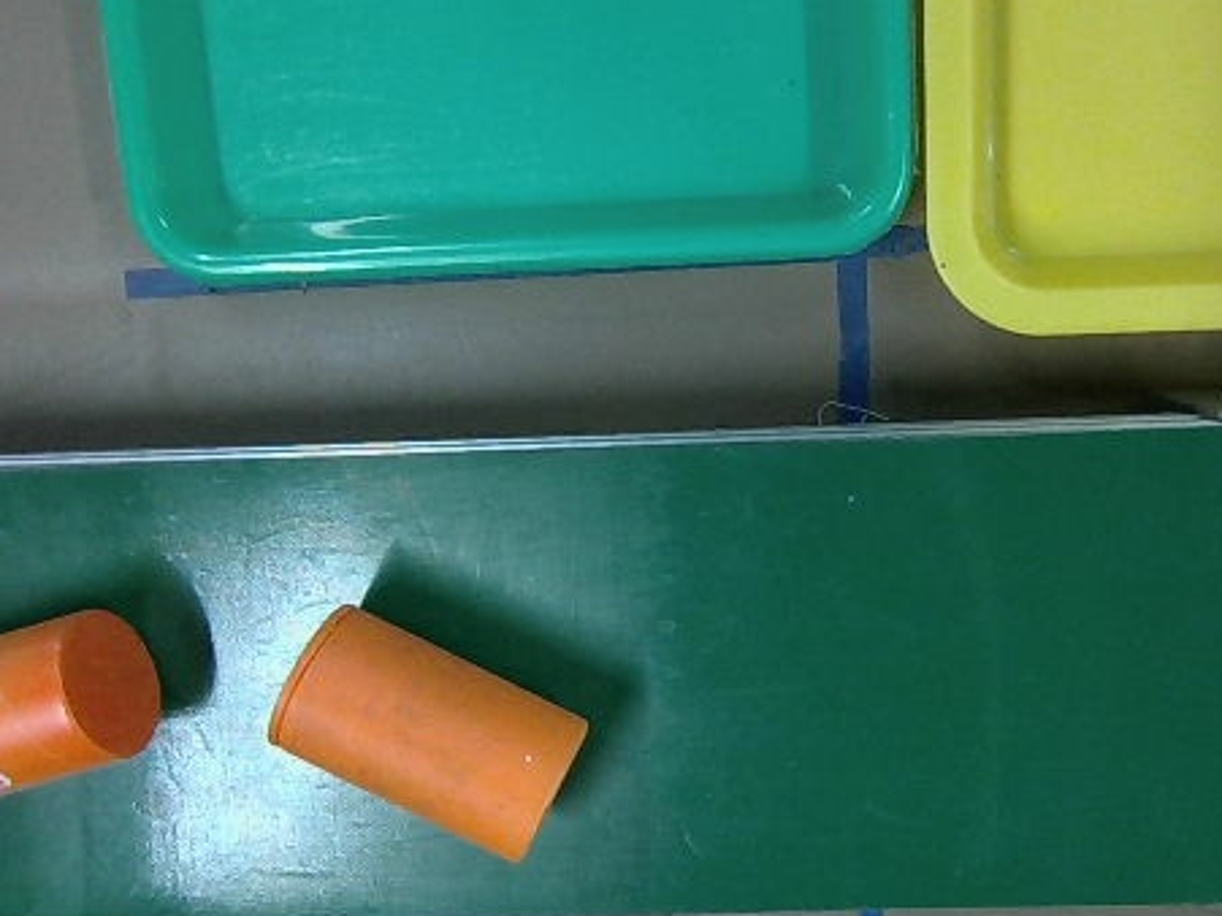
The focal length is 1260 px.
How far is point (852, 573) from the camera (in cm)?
37.5
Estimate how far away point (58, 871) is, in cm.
40.5
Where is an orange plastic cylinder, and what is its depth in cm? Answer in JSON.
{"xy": [383, 708], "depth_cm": 36.1}
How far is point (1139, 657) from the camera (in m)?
0.377
